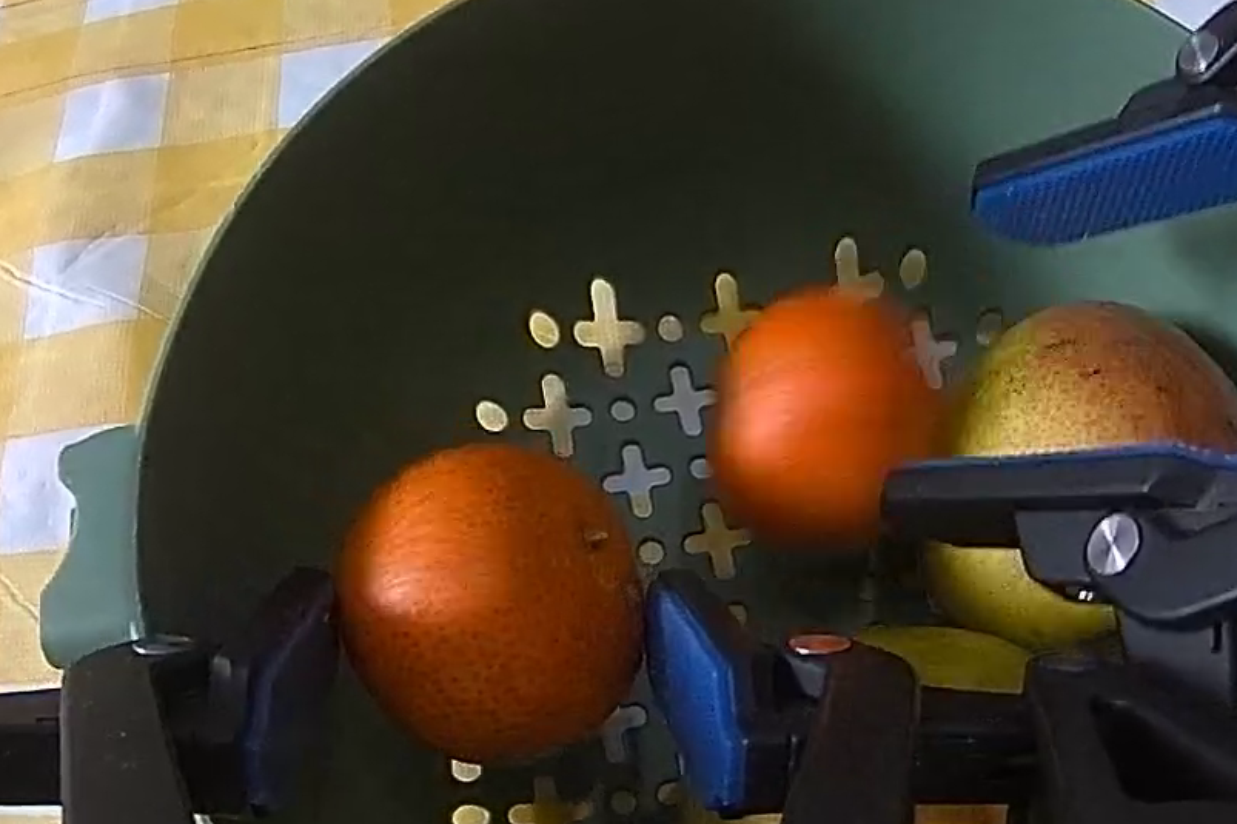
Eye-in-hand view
Question: The orange at column 487, row 572 width?
[1] 6.5 in [2] 1.6 in [3] 2.5 in [4] 4.0 in
Answer: 2

Question: I want to know how far the orange at column 487, row 572 is from the camera.
[1] 2.0 in [2] 1.2 in [3] 3.3 in [4] 5.6 in
Answer: 4

Question: Nearer to camera: the green colander, or the yellow pear at column 1079, row 376?
[1] the green colander [2] the yellow pear
Answer: 2

